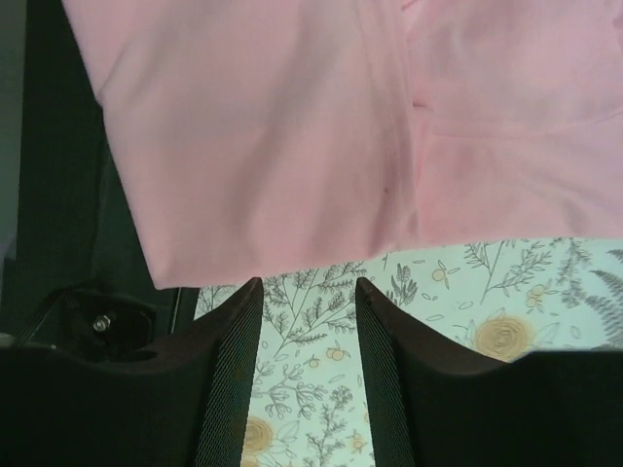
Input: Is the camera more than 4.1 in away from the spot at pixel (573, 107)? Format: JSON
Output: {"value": true}
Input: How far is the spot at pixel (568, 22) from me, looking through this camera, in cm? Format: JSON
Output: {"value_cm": 23.4}
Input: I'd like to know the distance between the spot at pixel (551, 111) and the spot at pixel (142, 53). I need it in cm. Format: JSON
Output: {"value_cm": 26.4}
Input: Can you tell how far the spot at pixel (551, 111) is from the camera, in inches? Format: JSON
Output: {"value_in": 9.8}
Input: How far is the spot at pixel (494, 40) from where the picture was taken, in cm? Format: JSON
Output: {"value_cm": 23.7}
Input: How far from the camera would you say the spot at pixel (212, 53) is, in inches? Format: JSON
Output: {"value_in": 9.1}
